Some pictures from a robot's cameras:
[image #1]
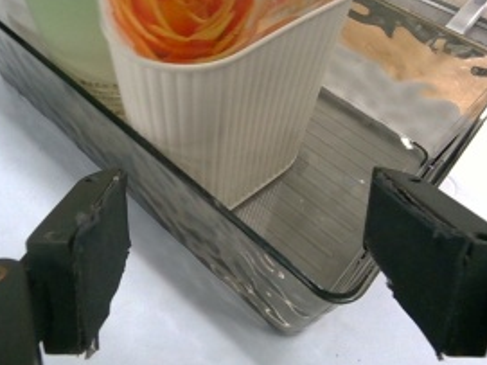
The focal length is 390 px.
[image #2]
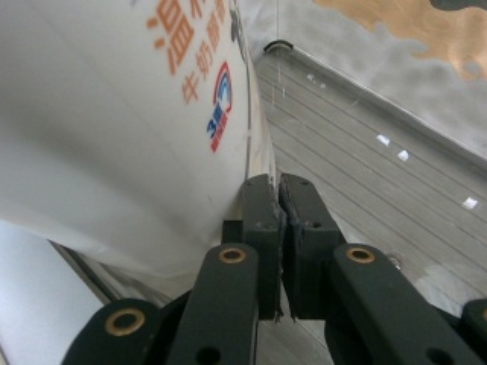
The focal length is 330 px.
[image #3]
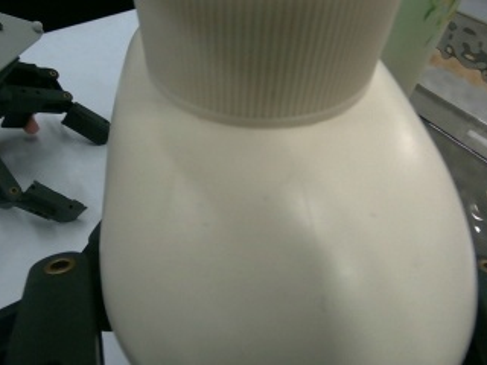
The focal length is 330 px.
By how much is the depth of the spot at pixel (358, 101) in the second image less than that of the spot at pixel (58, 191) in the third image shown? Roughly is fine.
7 cm.
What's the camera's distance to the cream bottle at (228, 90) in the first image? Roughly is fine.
13 cm.
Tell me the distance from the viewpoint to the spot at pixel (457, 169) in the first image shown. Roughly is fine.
25 cm.
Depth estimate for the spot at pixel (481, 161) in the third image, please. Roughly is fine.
19 cm.
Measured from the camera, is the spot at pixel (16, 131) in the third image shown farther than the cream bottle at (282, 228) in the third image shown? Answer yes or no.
Yes.
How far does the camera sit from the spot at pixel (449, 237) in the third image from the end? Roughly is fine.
7 cm.
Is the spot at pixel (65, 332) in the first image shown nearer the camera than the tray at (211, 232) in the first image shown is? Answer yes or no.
Yes.
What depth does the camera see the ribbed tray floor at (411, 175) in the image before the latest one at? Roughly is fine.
16 cm.
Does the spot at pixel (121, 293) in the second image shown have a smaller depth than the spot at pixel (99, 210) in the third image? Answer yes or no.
Yes.
